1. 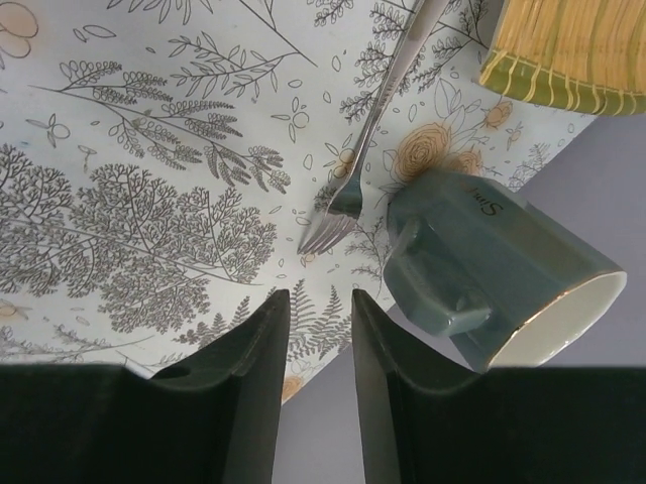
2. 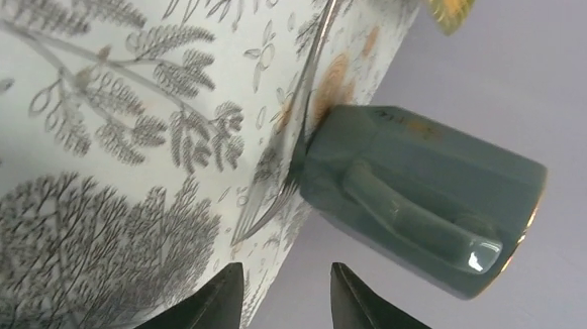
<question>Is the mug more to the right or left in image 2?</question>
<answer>right</answer>
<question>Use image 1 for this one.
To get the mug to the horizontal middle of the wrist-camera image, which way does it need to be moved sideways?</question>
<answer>left</answer>
